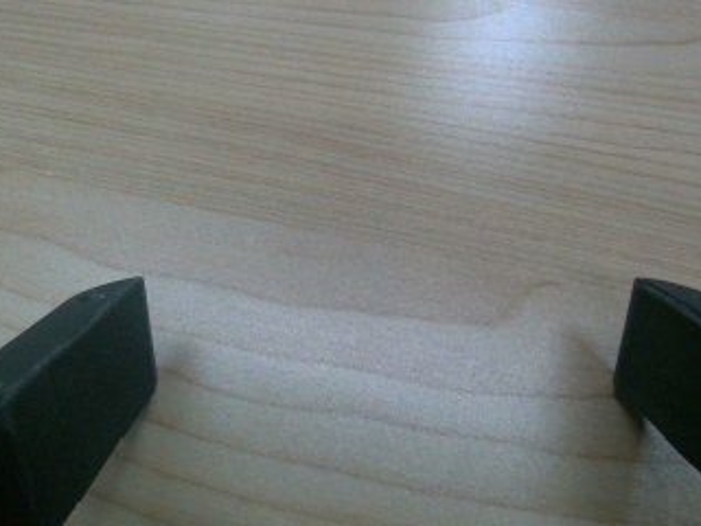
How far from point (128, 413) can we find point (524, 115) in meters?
0.116

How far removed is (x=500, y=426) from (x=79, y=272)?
3.77 inches

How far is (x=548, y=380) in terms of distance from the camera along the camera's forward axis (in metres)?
0.096

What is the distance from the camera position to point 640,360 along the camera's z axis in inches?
3.09

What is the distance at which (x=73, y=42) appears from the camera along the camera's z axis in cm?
14.1

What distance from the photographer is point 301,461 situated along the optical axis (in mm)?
89

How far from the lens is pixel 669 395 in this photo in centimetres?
7.3

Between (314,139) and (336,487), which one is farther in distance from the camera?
(314,139)

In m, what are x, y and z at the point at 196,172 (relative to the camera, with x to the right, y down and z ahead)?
(-0.039, -0.023, 0.119)

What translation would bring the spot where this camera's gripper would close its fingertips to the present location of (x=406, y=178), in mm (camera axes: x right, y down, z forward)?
(7, -27, 6)

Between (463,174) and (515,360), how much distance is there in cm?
4.7

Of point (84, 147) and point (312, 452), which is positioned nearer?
point (312, 452)

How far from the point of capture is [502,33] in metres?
0.143

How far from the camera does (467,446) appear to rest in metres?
0.090

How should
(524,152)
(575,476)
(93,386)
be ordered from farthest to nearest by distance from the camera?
(524,152) → (575,476) → (93,386)

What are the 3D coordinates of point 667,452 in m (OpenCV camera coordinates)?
(0.059, 0.036, 0.089)

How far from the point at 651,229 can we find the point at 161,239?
11.5 cm

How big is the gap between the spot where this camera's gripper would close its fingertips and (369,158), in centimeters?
3.4

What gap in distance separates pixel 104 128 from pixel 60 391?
0.089m

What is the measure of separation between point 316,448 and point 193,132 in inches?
3.37

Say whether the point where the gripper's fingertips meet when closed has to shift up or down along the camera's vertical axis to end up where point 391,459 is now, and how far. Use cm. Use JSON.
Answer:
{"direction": "down", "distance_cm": 3.0}

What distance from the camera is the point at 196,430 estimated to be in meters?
0.091

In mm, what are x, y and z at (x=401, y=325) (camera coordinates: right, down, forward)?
(11, 13, 101)

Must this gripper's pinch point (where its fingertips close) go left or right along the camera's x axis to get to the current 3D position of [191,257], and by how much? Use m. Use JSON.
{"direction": "left", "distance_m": 0.043}

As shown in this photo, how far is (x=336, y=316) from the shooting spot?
0.102m

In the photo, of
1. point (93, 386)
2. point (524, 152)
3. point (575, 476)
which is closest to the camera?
point (93, 386)

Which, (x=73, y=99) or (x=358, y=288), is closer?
(x=358, y=288)
